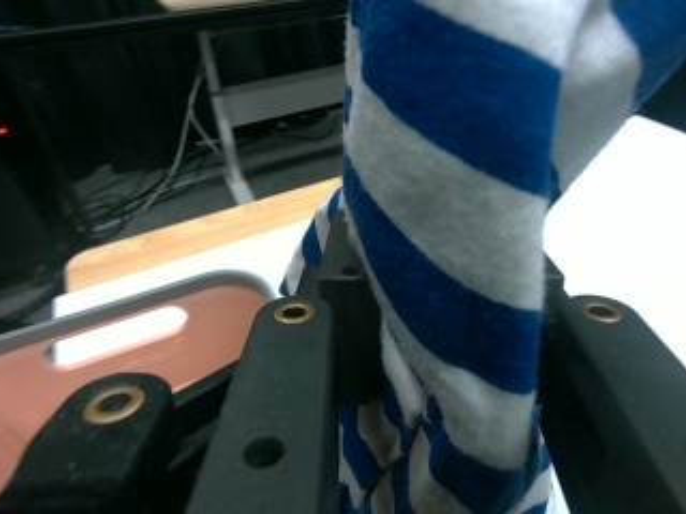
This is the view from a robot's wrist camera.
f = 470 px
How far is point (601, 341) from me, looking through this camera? 2.6 inches
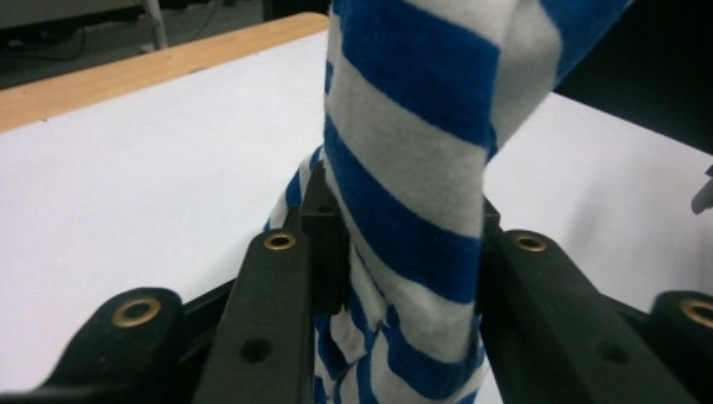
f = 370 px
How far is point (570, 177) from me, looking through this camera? 12.2 inches
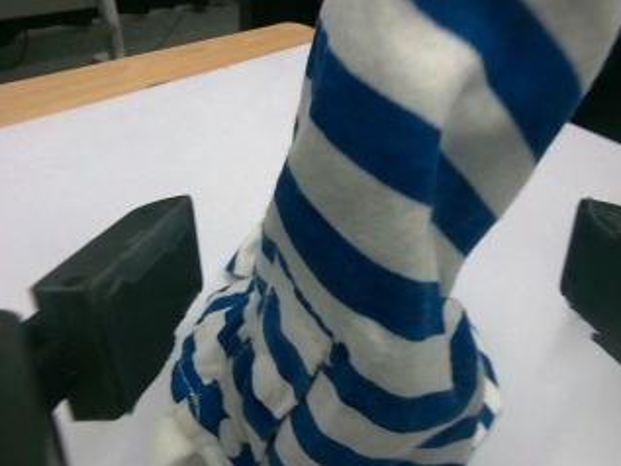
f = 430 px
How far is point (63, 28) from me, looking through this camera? 78.1 inches
